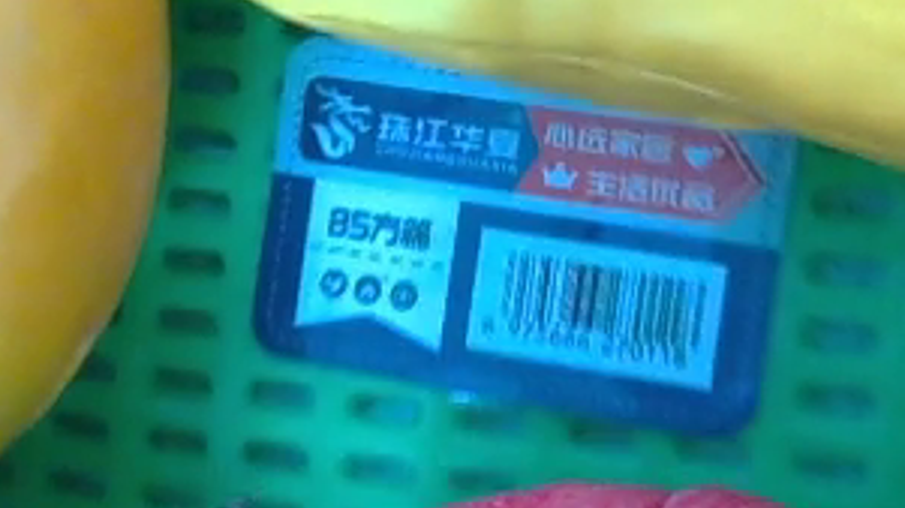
Question: If the camera pans steadily, which direction, left or right, makes the yellow banana drop out of view soonest?
Answer: left

Question: If the yellow banana were slid straight up to the top edge of the photo, would it still be in the left half?
Answer: no

